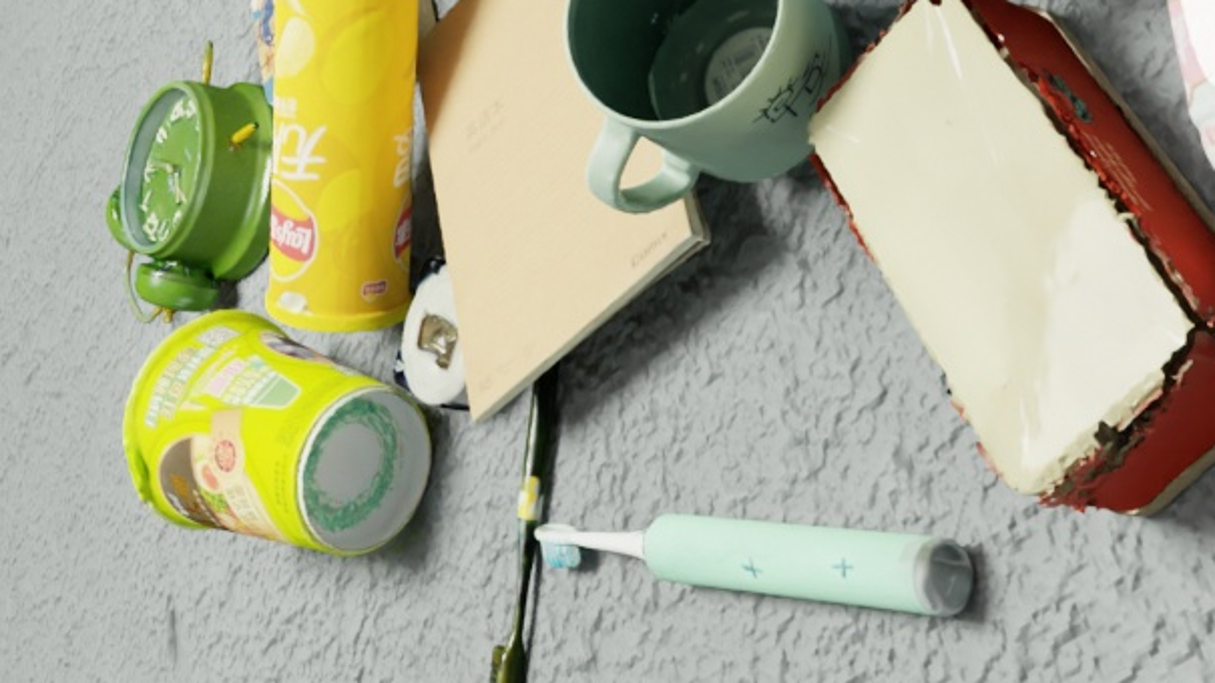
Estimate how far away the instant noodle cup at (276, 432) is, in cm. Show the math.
Edges: (124, 434), (431, 434)
True size parallel to the image plane ≈ 14.7 cm
Size in the image = 431 - 124 = 307 px
Focal length ≈ 1840 px
Depth = focal length · true size / size in the image = 1840 · 14.7 / 307 = 88.1 cm
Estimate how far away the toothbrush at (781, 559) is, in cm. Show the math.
Edges: (536, 532), (974, 581)
True size parallel to the image plane ≈ 16.6 cm
Size in the image = √((974 - 536)² + (581 - 532)²) = 441 px
Depth = focal length · true size / size in the image = 1840 · 16.6 / 441 = 69.3 cm
